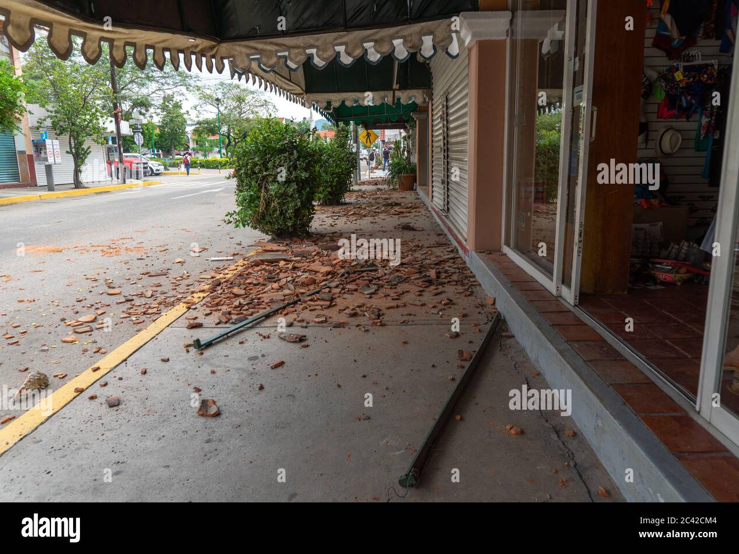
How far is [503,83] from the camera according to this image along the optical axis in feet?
21.1

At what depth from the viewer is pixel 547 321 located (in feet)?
13.4

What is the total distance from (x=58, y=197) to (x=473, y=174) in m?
21.8

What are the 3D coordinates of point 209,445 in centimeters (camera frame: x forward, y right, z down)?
(303, -93, 98)

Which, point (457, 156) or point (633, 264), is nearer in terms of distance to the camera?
point (633, 264)

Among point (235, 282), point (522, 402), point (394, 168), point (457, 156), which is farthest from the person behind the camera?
point (394, 168)

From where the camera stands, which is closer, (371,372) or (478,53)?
(371,372)

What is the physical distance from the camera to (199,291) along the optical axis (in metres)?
6.44

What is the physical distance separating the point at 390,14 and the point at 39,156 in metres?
28.8

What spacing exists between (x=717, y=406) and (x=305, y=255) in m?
6.50

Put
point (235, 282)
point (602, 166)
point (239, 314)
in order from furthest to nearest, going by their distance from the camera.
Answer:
point (235, 282), point (239, 314), point (602, 166)

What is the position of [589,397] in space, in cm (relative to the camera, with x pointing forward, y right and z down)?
(291, 123, 68)

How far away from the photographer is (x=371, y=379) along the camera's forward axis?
3.87m

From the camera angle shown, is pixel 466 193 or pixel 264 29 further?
pixel 466 193

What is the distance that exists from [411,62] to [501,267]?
8.11m

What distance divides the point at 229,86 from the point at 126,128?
38932mm

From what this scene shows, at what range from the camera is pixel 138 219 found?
13934mm

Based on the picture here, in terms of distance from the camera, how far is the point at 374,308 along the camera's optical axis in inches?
219

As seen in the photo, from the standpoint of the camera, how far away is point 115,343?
4.74 metres

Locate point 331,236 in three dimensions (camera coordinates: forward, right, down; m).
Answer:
(10.19, -0.75, -0.80)

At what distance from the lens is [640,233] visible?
6260 millimetres

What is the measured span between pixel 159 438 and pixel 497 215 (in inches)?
199

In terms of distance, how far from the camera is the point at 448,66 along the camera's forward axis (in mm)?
9587
